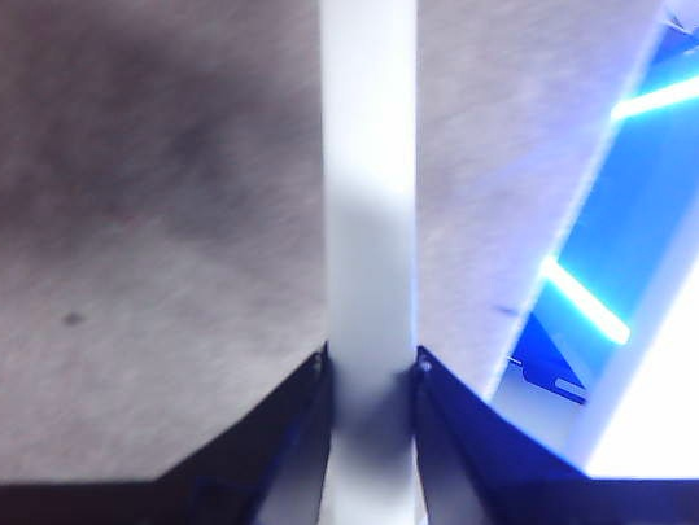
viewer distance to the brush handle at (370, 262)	11 centimeters
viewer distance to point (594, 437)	24 centimeters
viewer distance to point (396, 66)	11 centimeters
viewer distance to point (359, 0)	11 centimeters
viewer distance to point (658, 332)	23 centimeters
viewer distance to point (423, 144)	21 centimeters
